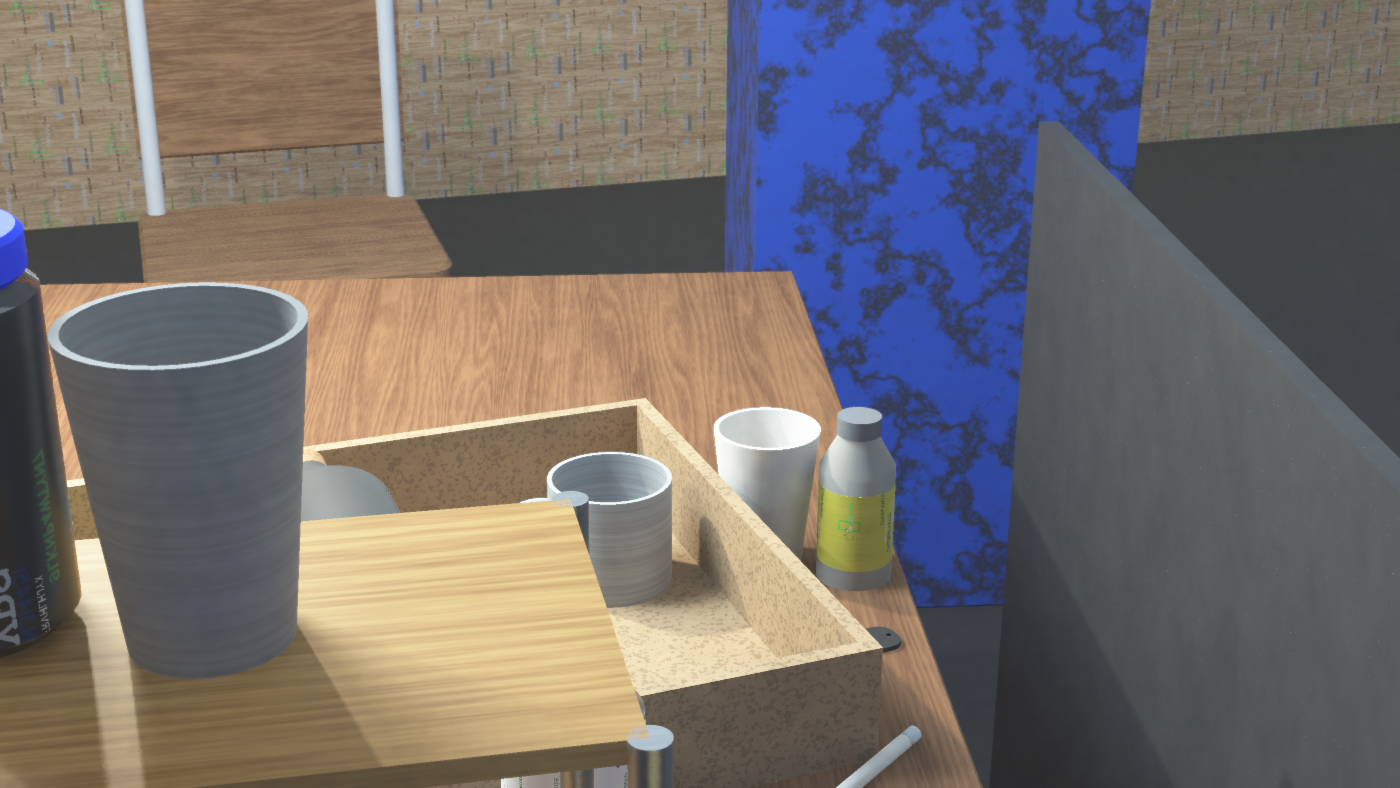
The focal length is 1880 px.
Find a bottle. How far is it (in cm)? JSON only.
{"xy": [856, 505], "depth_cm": 127.2}
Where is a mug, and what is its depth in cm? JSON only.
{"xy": [626, 526], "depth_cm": 124.6}
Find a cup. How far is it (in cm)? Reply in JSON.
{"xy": [771, 470], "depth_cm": 127.4}
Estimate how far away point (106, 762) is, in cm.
53.5
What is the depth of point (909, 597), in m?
1.289
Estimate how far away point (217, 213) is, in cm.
299.8
